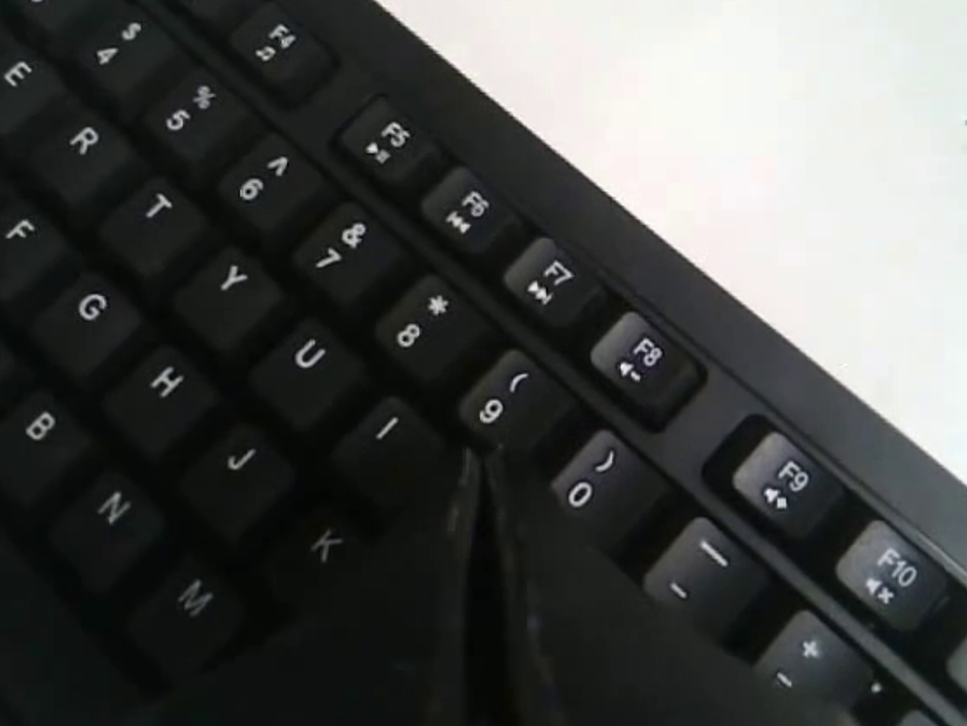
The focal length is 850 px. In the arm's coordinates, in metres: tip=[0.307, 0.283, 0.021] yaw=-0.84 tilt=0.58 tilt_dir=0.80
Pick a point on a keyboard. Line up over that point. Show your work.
Keyboard: pixel (246, 263)
Where the gripper would land: (481, 551)
Offset right in the image: about -0.040 m
Offset up in the image: about 0.047 m
Image right, in the arm's axes = (cos(yaw), sin(yaw)) = (cos(-0.84), sin(-0.84)) = (0.667, -0.745)
Image up, in the arm's axes = (-sin(yaw), cos(yaw)) = (0.745, 0.667)
Move = offset right * image right + offset up * image up = -0.040 * (0.667, -0.745) + 0.047 * (0.745, 0.667) = (0.008, 0.061) m
New position = tip + move = (0.307, 0.283) + (0.008, 0.061) = (0.315, 0.344) m
Length of the move = sqrt(0.008^2 + 0.061^2) = 0.062 m
Lined up already (within 0.02 m)? 0.062 >= 0.02, so no
